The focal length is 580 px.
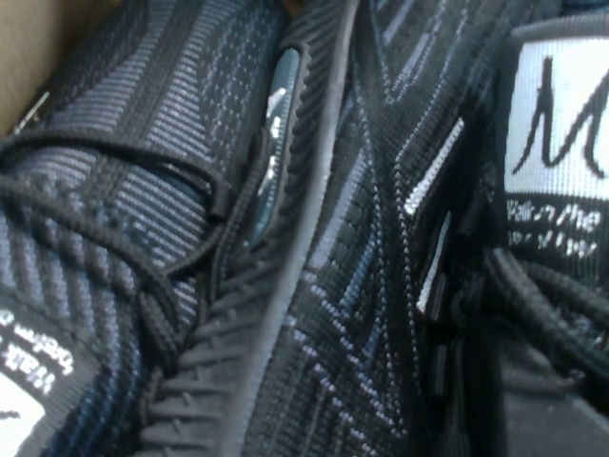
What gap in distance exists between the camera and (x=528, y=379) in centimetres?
8.1

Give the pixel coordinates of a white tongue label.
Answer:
(561, 115)
